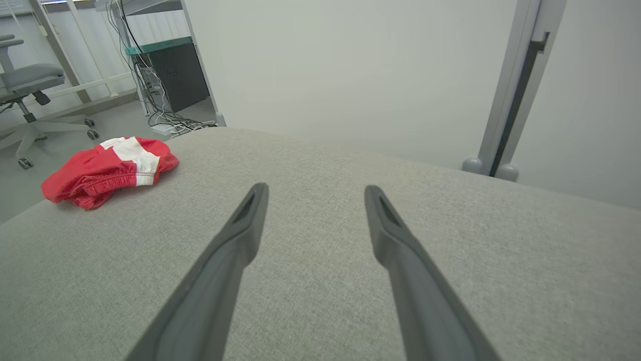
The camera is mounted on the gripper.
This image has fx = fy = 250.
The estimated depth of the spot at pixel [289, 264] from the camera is 20.9 cm.
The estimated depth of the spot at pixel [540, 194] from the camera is 27.4 cm.
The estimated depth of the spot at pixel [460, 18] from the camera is 44.3 cm.
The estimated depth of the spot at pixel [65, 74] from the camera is 209.2 cm.
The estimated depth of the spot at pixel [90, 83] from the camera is 227.7 cm.
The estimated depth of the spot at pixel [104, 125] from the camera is 195.7 cm.
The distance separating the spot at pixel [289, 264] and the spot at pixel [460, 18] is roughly 52.5 cm.
